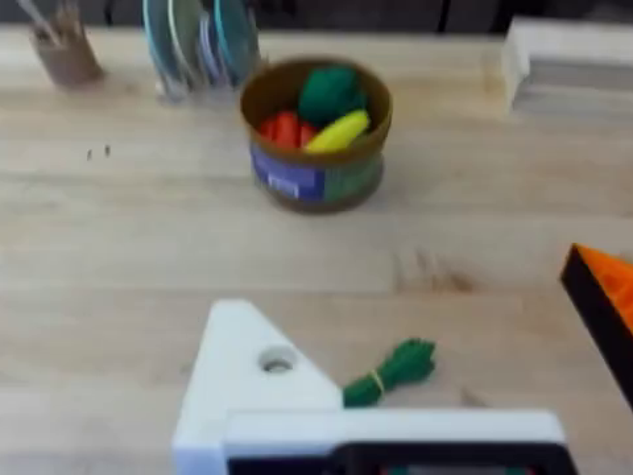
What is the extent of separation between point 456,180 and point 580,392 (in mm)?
234

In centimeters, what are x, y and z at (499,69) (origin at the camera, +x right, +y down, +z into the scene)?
(23.8, -21.8, 61.4)

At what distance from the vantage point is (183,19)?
0.52 metres

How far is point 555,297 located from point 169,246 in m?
0.36

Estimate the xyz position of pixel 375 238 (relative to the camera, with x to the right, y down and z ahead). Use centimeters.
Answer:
(5.7, 0.1, 46.2)

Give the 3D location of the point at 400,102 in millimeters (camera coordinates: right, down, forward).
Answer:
(102, -164, 579)

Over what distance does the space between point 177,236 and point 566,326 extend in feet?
1.19

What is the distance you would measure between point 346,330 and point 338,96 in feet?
0.69

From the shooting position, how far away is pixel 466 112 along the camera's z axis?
1.857ft

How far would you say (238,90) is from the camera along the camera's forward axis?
56.9cm

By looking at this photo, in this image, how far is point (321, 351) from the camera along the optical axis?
1.309 feet

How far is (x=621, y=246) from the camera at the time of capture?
0.45 metres

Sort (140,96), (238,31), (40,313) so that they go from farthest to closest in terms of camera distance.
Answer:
(140,96) → (238,31) → (40,313)

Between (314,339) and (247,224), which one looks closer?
(314,339)

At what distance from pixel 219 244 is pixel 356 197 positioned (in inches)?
5.50

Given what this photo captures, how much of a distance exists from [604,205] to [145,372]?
465mm

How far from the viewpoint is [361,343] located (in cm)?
40.2

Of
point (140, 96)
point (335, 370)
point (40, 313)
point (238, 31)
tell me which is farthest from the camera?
point (140, 96)

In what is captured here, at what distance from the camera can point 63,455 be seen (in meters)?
0.36

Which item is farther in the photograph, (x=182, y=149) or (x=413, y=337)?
(x=182, y=149)

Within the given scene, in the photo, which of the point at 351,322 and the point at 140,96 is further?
the point at 140,96

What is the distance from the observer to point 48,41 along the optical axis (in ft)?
1.89

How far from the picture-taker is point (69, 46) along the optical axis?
0.57 metres
